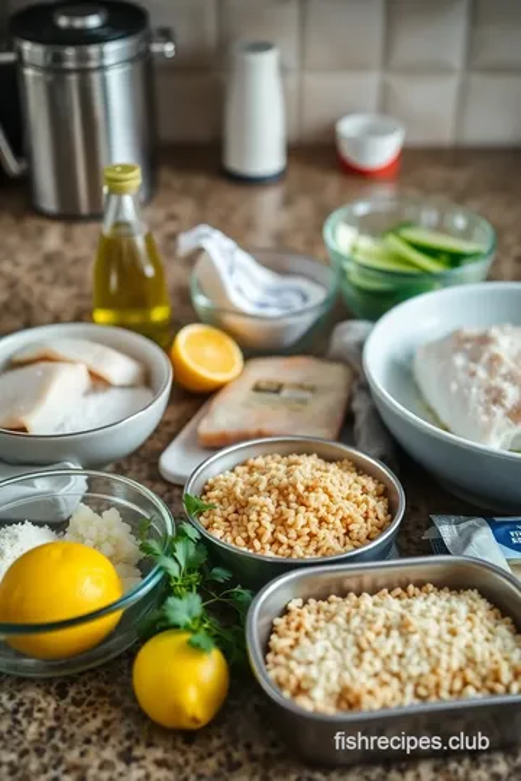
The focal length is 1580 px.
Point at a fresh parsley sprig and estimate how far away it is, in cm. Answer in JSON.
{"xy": [197, 590], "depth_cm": 111.3}
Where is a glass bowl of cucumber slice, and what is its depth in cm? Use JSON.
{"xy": [404, 249], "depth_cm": 141.5}
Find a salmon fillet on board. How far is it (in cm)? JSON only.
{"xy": [278, 401], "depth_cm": 129.1}
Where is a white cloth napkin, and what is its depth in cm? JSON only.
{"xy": [361, 394], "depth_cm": 128.6}
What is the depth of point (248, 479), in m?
1.15
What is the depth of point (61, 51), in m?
1.48
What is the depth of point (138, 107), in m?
1.55
